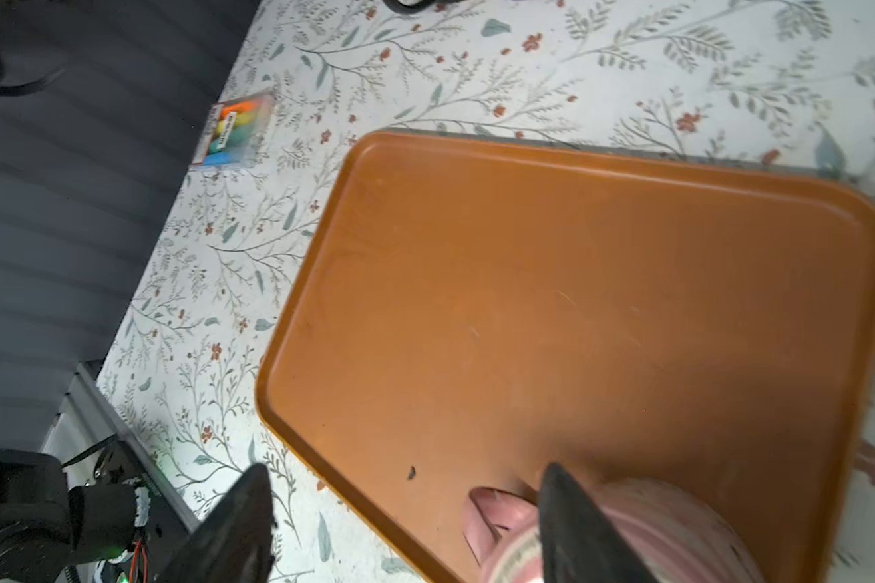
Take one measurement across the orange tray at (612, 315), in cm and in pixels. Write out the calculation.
Actual span ≈ 39.7 cm
Edges: (267, 352), (860, 423)
Span in pixels = √((860 - 267)² + (423 - 352)²) = 597 px
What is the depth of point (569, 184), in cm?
30.7
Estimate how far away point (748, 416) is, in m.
0.215
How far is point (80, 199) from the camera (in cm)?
64.8
